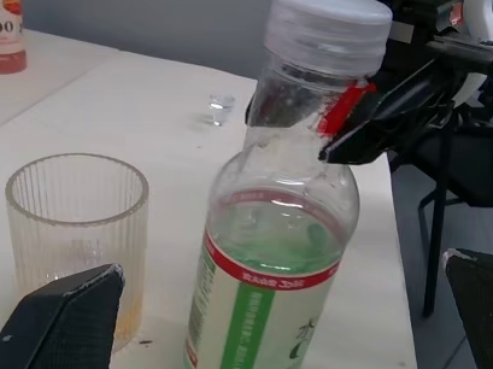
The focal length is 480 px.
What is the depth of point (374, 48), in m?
0.15
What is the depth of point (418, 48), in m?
0.20
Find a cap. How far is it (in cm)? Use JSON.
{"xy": [326, 30], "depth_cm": 14.4}
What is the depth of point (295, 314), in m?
0.20
